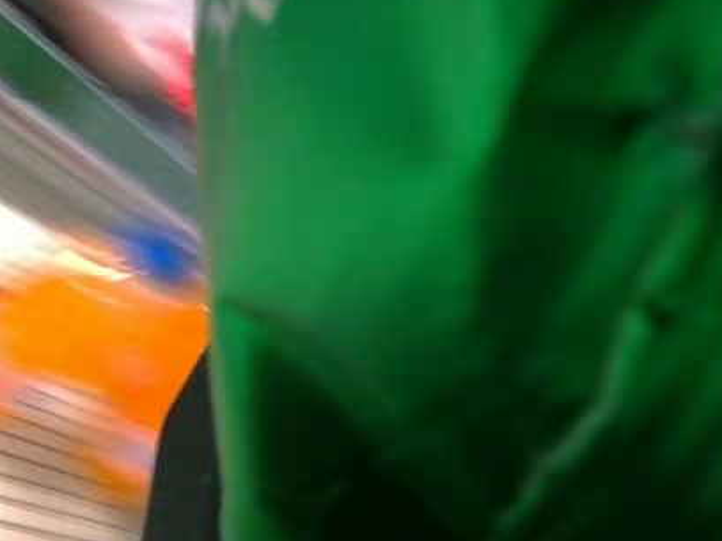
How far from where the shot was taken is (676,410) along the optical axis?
5.6 cm

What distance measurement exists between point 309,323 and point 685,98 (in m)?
0.035

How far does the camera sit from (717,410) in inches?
2.22

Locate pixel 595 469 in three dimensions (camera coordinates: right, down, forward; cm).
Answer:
(1.8, 1.6, 5.9)

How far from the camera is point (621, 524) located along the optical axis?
0.060 meters

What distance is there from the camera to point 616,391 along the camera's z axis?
57 mm

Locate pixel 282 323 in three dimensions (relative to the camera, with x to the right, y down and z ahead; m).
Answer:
(-0.007, 0.004, 0.060)

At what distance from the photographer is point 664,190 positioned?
2.29 inches

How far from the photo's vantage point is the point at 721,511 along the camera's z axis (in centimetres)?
5.8

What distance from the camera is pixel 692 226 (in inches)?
2.25

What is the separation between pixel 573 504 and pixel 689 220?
0.081ft

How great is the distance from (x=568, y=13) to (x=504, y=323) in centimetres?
2.6

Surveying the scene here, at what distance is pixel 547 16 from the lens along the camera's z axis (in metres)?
0.091

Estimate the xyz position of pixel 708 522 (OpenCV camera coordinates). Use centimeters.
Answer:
(2.7, 1.9, 5.9)

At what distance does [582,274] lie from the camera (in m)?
0.059
